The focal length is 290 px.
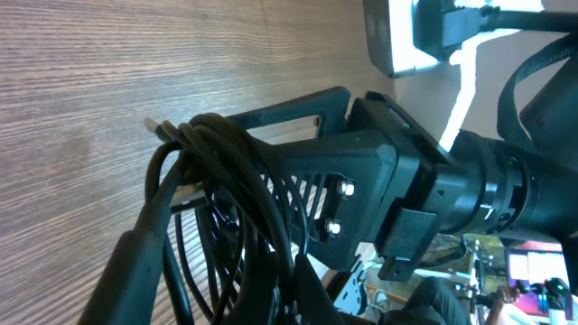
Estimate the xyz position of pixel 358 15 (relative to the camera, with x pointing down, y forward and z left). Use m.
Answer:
(-0.305, 0.602, -0.144)

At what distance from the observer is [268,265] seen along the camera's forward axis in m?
0.080

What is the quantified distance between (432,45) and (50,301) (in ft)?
0.865

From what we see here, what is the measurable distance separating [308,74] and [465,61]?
0.340m

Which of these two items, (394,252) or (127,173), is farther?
(127,173)

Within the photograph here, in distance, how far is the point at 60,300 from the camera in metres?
0.194

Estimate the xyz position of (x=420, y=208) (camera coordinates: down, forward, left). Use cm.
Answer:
(1.9, 12.3, -5.5)

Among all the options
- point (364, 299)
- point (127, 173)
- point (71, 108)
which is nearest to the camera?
point (71, 108)

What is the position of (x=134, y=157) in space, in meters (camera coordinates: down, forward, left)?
(-0.005, 0.235, 0.125)

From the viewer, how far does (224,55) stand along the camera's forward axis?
31.5 centimetres

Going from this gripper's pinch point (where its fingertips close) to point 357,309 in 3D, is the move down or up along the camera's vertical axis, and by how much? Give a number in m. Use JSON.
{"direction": "down", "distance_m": 0.204}

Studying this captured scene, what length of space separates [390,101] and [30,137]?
0.226 meters

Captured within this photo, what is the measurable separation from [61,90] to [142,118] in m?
0.057

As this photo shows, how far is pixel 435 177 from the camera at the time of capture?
11.5 cm

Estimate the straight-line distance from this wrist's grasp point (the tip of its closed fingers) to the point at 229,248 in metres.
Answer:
0.027

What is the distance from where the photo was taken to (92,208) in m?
0.211

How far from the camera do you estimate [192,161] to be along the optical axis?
10.0cm

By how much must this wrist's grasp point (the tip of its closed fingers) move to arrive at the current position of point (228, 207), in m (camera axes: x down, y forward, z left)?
(-0.018, 0.009, 0.021)

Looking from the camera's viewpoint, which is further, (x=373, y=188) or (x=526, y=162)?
(x=526, y=162)

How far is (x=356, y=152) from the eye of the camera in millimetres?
115

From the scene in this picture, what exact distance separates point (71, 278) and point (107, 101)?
5.07 inches

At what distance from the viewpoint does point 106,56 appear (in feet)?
0.728

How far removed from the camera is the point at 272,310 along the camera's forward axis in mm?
64

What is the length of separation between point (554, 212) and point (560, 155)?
30 mm

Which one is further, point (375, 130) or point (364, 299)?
point (364, 299)

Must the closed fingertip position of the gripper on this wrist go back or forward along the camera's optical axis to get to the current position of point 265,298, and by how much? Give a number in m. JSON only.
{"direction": "back", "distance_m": 0.032}

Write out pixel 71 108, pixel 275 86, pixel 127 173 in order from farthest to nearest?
pixel 275 86 → pixel 127 173 → pixel 71 108
